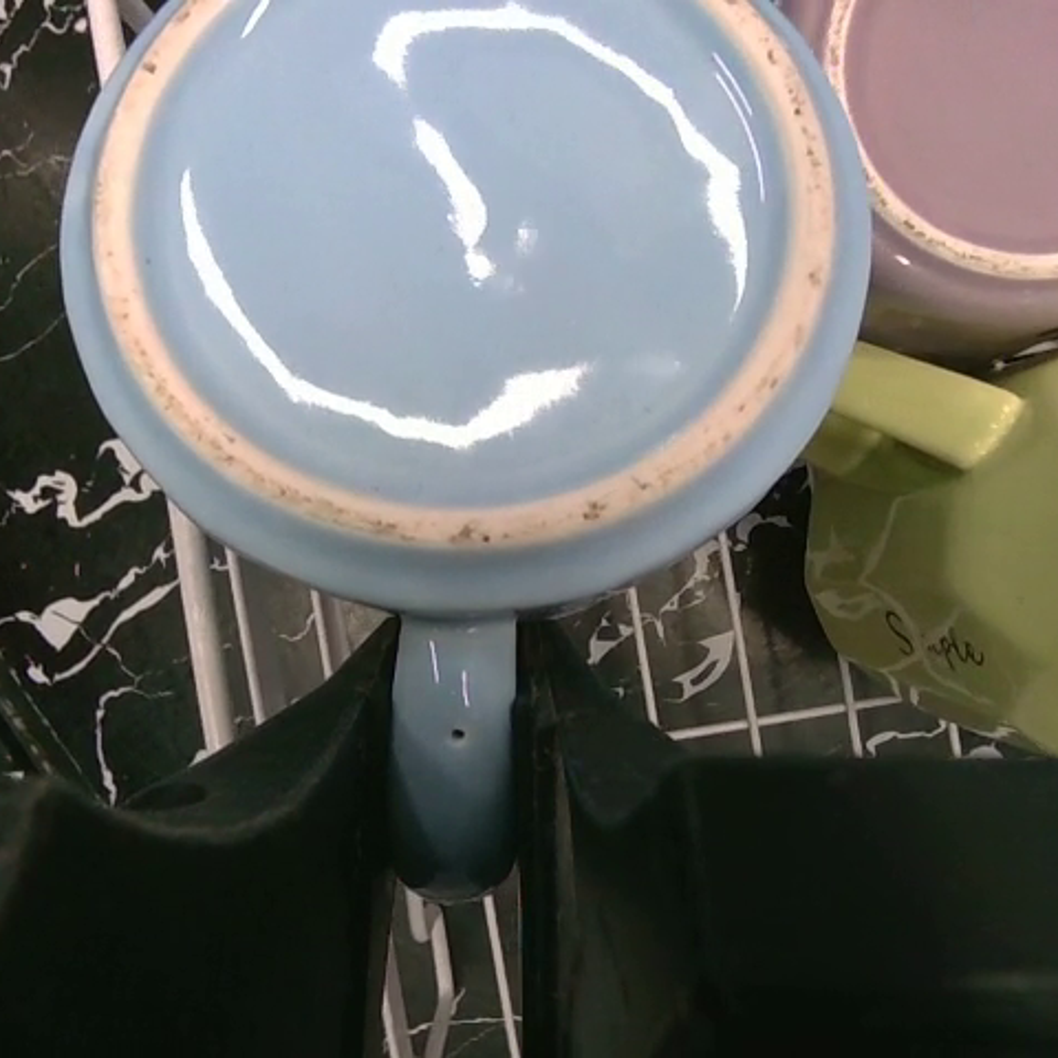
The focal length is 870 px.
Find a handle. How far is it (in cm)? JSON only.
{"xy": [452, 693], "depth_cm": 10.8}
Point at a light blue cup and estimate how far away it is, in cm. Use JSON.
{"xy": [466, 303], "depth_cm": 10.2}
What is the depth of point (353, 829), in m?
0.091
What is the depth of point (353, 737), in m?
0.092
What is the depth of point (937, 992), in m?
0.029
